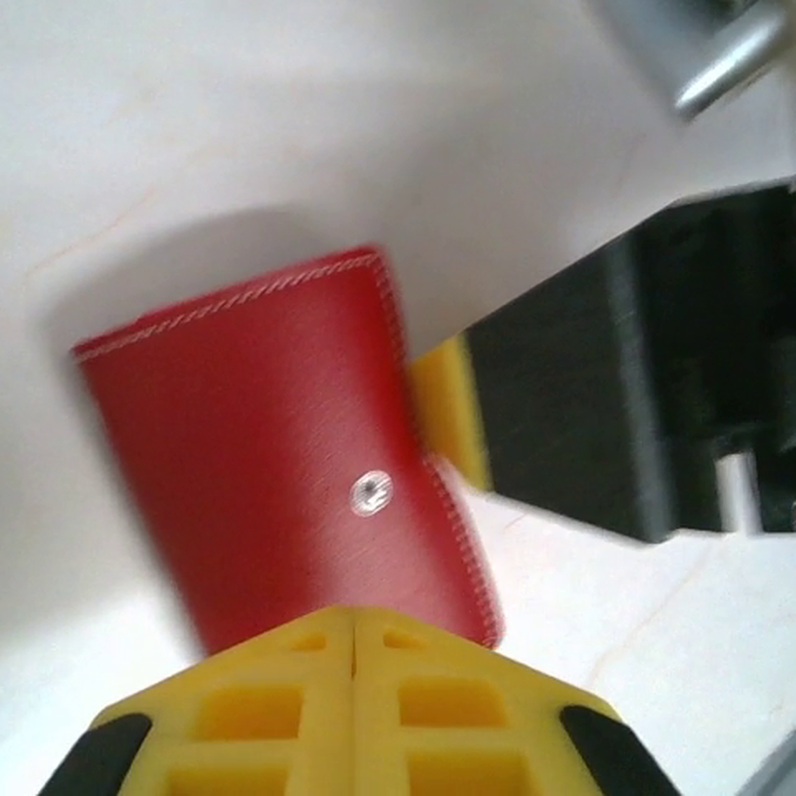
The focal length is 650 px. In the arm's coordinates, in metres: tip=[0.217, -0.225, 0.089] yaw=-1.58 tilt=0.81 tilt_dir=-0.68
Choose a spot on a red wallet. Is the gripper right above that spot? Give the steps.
Red wallet: pixel (289, 490)
Spot straight below the gripper: (209, 593)
Offset right in the picture ≈ 0.009 m
Offset up in the picture ≈ 0.022 m
Picture right, in the arm's axes = (cos(yaw), sin(yaw)) = (cos(-1.58), sin(-1.58)) = (-0.009, -1.000)
Picture up, in the arm's axes = (-sin(yaw), cos(yaw)) = (1.000, -0.009)
Move = offset right · picture right + offset up · picture up = 0.009 · (-0.009, -1.000) + 0.022 · (1.000, -0.009) = (0.022, -0.009) m
Target = tip + move = (0.217, -0.225) + (0.022, -0.009) = (0.239, -0.234) m
Length of the move = √(0.022² + (-0.009)²) = 0.024 m
Lined up (within 0.02 m)? 0.024 ≥ 0.02, so no
